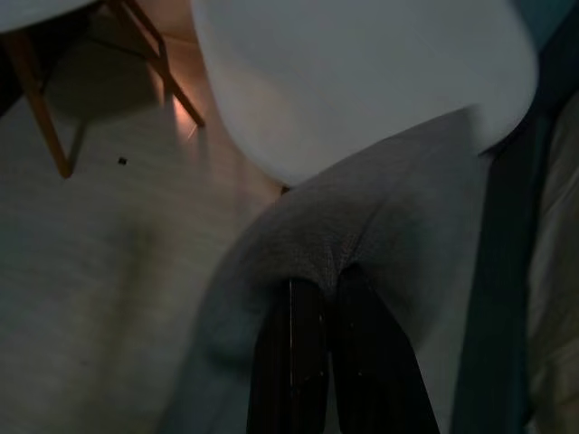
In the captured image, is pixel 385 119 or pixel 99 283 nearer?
pixel 385 119

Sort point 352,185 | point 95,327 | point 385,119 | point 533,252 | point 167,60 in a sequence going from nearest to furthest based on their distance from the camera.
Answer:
point 352,185
point 385,119
point 533,252
point 95,327
point 167,60

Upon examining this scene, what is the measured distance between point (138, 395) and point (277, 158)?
25.00 inches

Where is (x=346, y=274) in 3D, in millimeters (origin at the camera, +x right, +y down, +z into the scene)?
(14, 15, 92)

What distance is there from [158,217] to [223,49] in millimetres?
489

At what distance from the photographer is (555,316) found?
0.501 metres

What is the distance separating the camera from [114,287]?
80.6 centimetres

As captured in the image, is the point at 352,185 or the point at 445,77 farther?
the point at 445,77

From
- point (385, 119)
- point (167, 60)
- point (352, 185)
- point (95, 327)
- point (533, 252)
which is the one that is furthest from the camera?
point (167, 60)

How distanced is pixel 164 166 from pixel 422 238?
856 mm

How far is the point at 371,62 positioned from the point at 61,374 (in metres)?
0.859

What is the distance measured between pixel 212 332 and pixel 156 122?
3.082 ft

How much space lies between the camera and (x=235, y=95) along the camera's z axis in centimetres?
44.5

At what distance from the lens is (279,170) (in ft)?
1.391

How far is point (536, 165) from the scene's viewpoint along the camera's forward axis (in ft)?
2.200

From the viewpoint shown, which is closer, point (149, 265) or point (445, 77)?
point (445, 77)

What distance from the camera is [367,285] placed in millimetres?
89

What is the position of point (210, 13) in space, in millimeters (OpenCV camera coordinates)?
(-103, -257, 472)

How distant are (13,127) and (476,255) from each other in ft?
3.817

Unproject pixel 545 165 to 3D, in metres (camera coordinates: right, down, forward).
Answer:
(0.447, -0.082, 0.641)

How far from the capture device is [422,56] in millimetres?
484

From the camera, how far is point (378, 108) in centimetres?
45.9

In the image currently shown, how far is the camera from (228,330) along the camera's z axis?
0.103 metres
